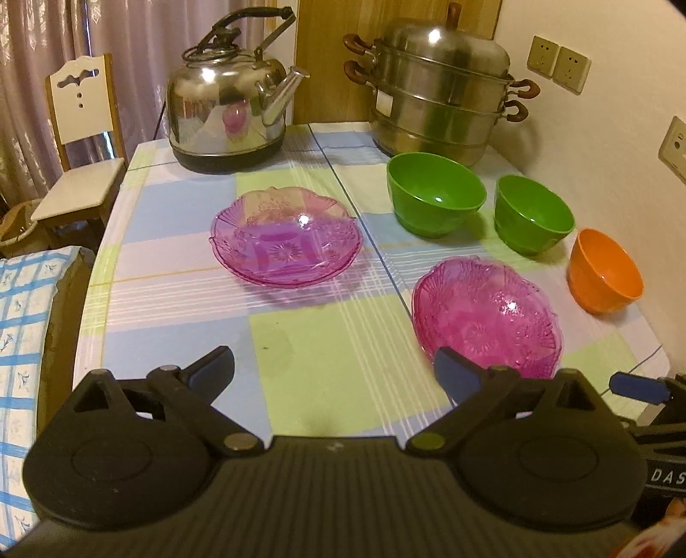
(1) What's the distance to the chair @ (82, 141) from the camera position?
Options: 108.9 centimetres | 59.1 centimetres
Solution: 108.9 centimetres
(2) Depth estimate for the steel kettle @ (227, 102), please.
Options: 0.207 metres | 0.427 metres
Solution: 0.427 metres
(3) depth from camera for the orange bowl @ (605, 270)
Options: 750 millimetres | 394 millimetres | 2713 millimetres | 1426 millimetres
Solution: 394 millimetres
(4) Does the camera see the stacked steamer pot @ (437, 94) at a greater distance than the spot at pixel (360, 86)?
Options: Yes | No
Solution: No
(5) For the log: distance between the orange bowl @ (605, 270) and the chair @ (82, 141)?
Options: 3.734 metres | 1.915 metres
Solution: 1.915 metres
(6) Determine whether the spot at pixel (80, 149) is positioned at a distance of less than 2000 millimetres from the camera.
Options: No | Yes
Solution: Yes
